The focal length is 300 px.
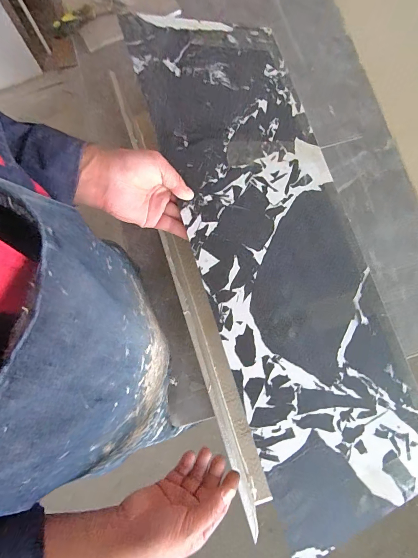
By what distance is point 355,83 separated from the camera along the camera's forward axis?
26.97 inches

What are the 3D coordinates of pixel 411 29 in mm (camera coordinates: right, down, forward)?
(689, -815, 1090)

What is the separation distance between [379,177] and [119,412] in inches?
25.24

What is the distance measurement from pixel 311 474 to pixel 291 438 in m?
0.05

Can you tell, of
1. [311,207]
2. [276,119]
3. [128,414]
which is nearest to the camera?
[128,414]

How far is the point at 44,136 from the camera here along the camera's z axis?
37.2 centimetres

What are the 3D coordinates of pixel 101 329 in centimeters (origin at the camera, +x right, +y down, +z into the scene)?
(-8.5, 4.5, 25.2)

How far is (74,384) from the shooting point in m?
0.23

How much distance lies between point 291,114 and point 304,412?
19.21 inches

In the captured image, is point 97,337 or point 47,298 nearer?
point 47,298

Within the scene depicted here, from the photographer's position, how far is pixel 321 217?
482mm

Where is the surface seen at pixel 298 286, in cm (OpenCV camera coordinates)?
(13.2, 1.6, 42.6)

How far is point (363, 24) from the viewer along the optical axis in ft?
3.86

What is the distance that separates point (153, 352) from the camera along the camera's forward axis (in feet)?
1.20

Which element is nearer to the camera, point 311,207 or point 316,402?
point 316,402

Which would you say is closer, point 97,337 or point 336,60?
point 97,337

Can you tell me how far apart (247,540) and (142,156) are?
1431 millimetres

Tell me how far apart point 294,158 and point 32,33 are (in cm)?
202.3

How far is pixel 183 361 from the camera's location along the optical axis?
0.57 metres

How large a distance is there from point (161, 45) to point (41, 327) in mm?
526

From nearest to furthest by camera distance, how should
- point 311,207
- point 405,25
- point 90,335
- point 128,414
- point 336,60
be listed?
point 90,335, point 128,414, point 311,207, point 336,60, point 405,25

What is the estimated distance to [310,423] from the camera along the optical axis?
14.07 inches

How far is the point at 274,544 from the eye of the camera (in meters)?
1.06
